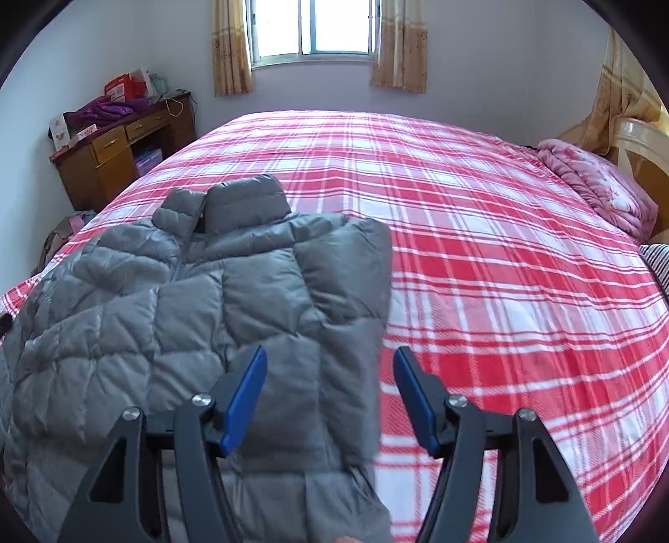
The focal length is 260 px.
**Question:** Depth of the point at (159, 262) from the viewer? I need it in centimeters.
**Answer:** Around 25.7 centimeters.

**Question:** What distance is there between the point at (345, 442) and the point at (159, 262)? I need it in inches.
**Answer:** Around 10.7 inches.

